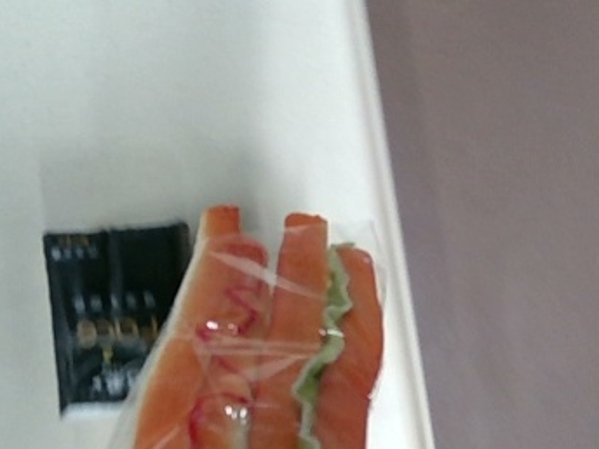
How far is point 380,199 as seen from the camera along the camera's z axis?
283 millimetres

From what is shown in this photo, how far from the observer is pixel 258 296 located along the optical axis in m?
0.141

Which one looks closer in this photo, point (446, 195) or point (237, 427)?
point (237, 427)

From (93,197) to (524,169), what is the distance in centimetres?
18.2

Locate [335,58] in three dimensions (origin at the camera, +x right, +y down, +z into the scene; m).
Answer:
(0.015, -0.069, 0.286)

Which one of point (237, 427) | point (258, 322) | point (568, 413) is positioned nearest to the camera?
point (237, 427)

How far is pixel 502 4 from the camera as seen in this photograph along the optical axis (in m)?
0.287

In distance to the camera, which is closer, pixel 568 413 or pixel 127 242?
pixel 127 242

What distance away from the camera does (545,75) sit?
286 millimetres

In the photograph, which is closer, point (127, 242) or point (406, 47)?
point (127, 242)

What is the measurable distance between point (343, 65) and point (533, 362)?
0.490 feet

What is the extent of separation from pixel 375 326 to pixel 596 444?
0.629 ft

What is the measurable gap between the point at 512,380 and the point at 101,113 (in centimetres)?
20.7

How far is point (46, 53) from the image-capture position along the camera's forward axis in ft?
0.939

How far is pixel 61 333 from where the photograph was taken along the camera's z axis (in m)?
0.253

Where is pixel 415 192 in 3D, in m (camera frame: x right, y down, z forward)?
(0.049, -0.013, 0.284)

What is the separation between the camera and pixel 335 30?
0.286 meters

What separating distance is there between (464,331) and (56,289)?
6.52 inches

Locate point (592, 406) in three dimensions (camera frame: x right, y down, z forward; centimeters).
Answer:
(12.6, 7.8, 28.0)

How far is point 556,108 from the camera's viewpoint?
0.935ft

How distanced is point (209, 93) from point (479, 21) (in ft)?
0.383

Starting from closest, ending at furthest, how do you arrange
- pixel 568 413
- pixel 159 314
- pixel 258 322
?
pixel 258 322 → pixel 159 314 → pixel 568 413

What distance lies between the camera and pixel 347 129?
0.284 meters
